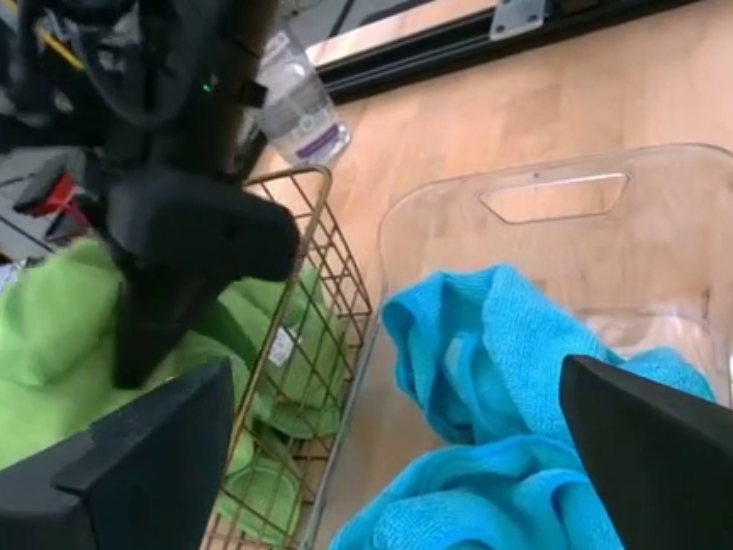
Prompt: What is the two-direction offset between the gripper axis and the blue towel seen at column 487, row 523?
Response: right by 4.3 centimetres; down by 9.8 centimetres

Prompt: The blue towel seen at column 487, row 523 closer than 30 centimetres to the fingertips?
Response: yes

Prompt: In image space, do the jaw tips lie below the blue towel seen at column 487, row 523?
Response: no

